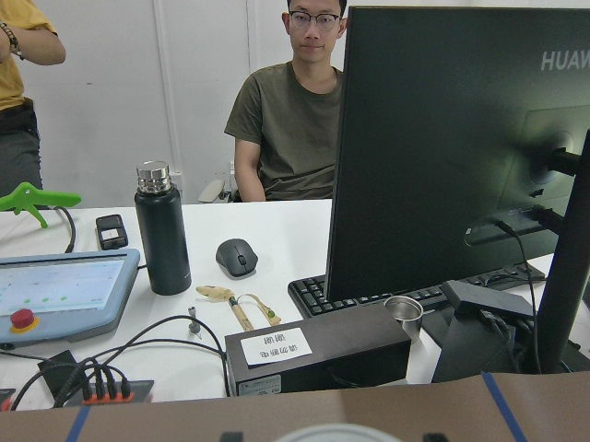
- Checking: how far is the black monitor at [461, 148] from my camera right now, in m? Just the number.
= 0.448
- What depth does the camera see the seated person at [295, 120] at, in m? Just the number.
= 1.361
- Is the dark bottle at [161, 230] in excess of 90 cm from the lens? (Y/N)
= N
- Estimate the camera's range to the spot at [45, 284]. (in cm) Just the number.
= 71.8
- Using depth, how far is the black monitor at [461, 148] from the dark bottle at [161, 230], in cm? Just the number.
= 46.4
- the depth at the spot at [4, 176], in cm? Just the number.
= 120.5
